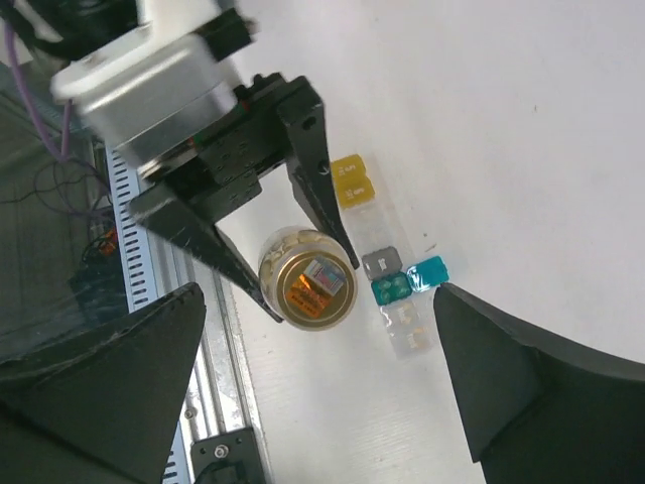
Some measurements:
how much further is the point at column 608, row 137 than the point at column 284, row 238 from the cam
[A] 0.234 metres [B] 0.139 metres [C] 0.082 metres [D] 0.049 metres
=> [A] 0.234 metres
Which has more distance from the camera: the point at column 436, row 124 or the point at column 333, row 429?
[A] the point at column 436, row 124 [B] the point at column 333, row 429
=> [A] the point at column 436, row 124
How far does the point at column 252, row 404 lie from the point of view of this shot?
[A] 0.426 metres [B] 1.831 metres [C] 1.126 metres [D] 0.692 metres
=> [A] 0.426 metres
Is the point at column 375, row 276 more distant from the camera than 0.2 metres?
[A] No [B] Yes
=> [B] Yes
